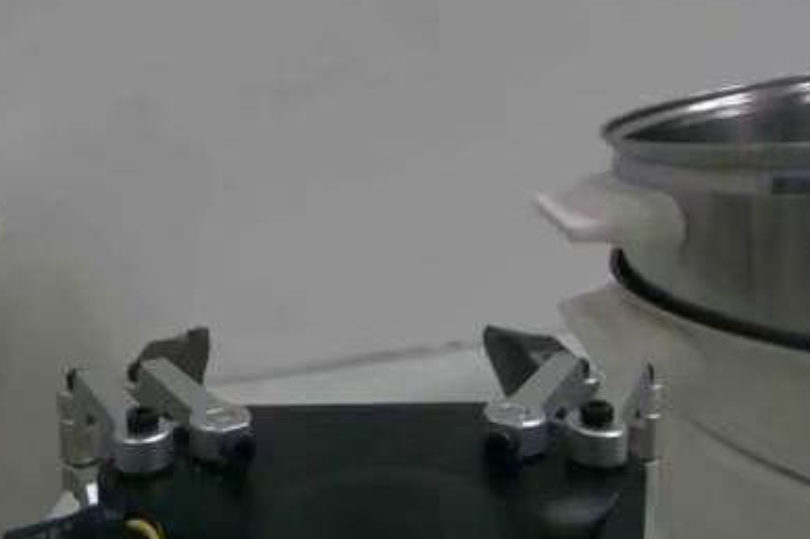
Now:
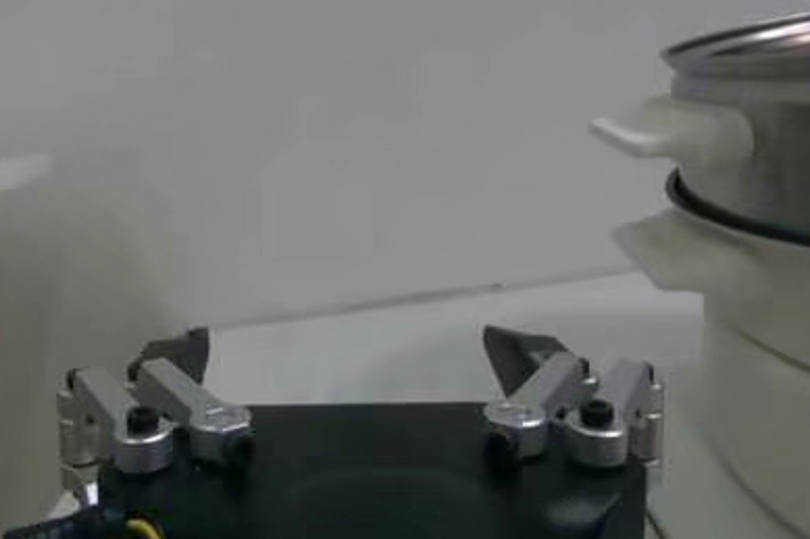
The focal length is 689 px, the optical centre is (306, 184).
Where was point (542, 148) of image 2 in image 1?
[498, 206]
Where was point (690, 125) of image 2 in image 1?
[625, 210]
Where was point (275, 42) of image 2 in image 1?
[232, 100]
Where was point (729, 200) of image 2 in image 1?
[666, 282]
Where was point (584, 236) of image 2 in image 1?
[541, 292]
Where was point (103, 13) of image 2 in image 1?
[58, 70]
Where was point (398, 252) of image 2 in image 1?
[357, 310]
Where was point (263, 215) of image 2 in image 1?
[220, 273]
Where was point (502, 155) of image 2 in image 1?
[459, 212]
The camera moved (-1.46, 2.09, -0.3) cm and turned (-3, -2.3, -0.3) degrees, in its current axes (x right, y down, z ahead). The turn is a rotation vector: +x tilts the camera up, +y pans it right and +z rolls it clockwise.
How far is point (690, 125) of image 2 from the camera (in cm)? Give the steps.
Match in image 1: (625, 210)
Lens distortion: small
Without the rotation = (625, 210) rotated by (3, 2.3, 0.3) degrees = (659, 176)
Parallax in y = 176 - 125 = 51 px
Pixels from centre = 176 - 184 = -8 px
Depth = (focal length · move down - pixels from centre · move ahead) / parallax = (689 · 2.09 - (-8) · (-0.3)) / 51 = (1440.01 - 2.4) / 51 = 1437.61 / 51 = 28.2 cm
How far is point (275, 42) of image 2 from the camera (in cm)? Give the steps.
Match in image 1: (232, 100)
Lens distortion: small
Without the rotation = (232, 100) rotated by (3, 2.3, 0.3) degrees = (260, 63)
Parallax in y = 63 - 42 = 21 px
Pixels from centre = 63 - 184 = -121 px
Depth = (focal length · move down - pixels from centre · move ahead) / parallax = (689 · 2.09 - (-121) · (-0.3)) / 21 = (1440.01 - 36.3) / 21 = 1403.71 / 21 = 66.8 cm
